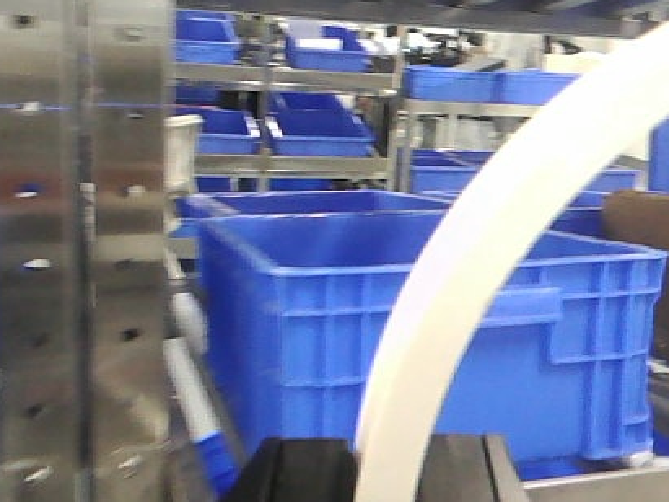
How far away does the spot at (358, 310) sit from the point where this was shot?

Approximately 54.8cm.

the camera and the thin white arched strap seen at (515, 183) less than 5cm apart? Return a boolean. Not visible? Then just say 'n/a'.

False.

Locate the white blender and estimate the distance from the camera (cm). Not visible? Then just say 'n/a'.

n/a

